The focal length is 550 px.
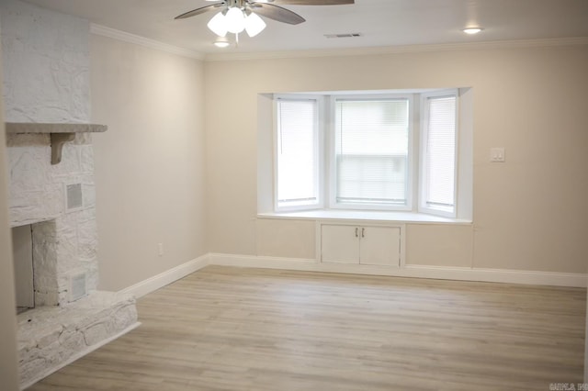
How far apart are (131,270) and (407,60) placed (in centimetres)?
350

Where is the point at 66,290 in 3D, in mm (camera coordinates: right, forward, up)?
(-1716, 4137, -718)

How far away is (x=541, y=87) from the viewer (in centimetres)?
541

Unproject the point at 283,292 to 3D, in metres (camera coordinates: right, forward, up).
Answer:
(-0.10, 5.38, -0.95)

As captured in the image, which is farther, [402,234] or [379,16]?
[402,234]

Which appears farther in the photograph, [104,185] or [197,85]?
[197,85]

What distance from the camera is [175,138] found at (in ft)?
18.9

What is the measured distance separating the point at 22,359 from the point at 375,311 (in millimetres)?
2754

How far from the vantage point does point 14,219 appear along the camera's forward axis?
3631 mm

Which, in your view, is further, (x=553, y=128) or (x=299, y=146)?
(x=299, y=146)

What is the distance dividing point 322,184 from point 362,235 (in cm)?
99

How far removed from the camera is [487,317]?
4.61 m

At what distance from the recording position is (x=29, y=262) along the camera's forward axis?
4.07 meters

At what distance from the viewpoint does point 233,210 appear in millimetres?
6398

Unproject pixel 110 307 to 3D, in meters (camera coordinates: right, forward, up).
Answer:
(-1.38, 4.14, -0.84)

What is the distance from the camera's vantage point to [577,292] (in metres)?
5.29

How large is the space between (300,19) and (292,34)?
1.82 metres

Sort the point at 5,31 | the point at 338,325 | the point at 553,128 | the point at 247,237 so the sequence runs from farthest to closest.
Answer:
the point at 247,237 > the point at 553,128 > the point at 338,325 > the point at 5,31

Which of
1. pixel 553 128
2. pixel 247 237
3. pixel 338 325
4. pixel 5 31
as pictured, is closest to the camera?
pixel 5 31

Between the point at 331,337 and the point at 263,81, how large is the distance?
10.4 ft

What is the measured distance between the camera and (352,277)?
5.93 m

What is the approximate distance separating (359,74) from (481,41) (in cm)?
127

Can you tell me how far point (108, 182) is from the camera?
477 centimetres
